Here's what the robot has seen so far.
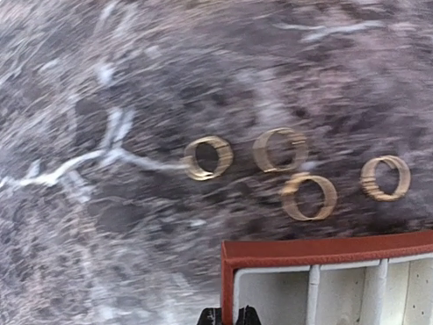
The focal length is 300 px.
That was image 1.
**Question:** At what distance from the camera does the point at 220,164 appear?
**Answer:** 0.145 meters

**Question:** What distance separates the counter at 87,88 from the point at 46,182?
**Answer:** 0.061 meters

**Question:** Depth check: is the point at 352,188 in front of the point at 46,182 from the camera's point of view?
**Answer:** Yep

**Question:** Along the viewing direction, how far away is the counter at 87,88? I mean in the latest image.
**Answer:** 0.163 meters

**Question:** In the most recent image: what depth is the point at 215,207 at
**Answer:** 0.145 meters

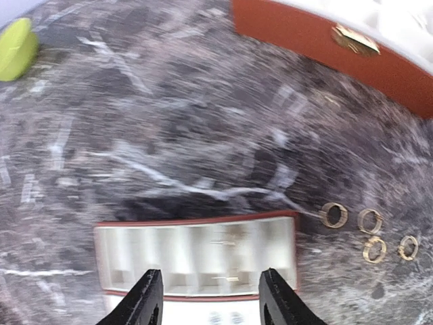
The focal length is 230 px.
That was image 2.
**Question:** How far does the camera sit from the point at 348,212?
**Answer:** 0.167 meters

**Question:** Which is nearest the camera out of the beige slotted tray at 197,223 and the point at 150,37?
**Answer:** The beige slotted tray at 197,223

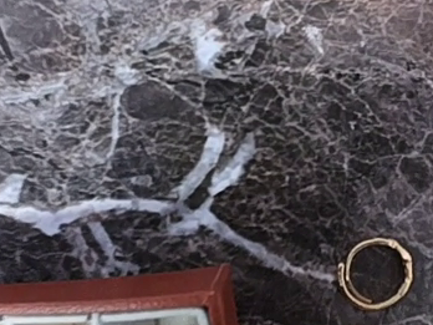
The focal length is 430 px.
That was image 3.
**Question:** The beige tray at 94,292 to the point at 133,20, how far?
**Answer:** 0.078 meters

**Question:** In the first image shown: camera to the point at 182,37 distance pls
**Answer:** 0.156 meters

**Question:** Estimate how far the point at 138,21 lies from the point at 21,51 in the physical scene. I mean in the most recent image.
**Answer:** 0.040 meters

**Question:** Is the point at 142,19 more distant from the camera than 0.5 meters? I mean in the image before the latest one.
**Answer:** Nope

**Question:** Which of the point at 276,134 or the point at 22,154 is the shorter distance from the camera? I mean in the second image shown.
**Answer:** The point at 276,134

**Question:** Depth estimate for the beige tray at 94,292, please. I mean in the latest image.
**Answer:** 0.098 meters

